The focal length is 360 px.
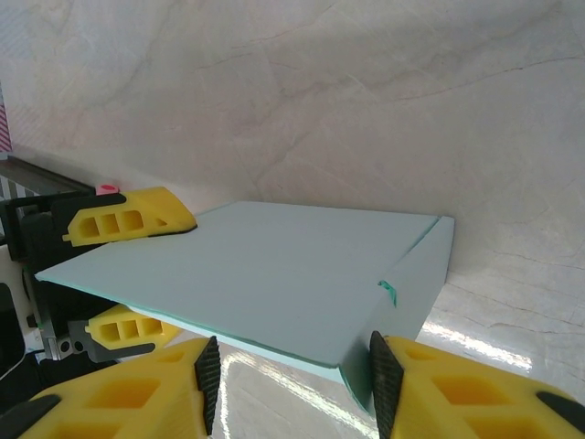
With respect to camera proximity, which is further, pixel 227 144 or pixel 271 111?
pixel 227 144

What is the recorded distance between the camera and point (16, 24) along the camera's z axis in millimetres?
522

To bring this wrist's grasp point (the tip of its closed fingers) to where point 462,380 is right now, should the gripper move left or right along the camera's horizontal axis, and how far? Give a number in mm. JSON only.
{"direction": "right", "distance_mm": 32}

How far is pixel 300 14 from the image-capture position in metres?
0.227

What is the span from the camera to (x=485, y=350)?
19.4 cm

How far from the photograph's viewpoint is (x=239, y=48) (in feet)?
0.866

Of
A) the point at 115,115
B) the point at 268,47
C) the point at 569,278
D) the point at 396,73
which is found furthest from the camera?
the point at 115,115

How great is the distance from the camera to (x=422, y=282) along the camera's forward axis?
15.0 centimetres

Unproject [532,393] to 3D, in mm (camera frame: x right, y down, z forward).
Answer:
(42, 30, 61)

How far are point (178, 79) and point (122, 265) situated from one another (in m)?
0.215

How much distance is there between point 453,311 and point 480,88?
0.119 m

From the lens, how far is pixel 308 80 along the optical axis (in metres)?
0.233

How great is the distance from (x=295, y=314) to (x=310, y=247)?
0.190 feet

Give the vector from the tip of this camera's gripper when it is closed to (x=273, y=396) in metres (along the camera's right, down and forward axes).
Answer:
(-0.014, 0.119, 0.221)

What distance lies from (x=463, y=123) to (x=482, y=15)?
4.9cm

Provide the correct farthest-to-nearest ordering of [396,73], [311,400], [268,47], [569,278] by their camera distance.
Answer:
1. [311,400]
2. [268,47]
3. [396,73]
4. [569,278]

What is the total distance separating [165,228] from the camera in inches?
7.68

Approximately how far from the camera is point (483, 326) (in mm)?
193

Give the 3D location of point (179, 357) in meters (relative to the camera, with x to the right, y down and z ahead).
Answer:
(-0.024, 0.030, 0.079)

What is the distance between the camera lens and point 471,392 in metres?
0.069

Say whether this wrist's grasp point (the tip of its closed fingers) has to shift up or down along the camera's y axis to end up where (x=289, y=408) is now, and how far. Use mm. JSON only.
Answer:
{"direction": "down", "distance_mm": 125}

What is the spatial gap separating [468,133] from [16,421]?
0.197 metres

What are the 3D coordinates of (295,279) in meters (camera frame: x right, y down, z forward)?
(0.003, 0.021, 0.127)

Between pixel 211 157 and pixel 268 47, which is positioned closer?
pixel 268 47

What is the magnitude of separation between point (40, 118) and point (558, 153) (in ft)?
2.074

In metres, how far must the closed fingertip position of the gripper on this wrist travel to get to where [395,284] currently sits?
0.046

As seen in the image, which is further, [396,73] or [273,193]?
[273,193]
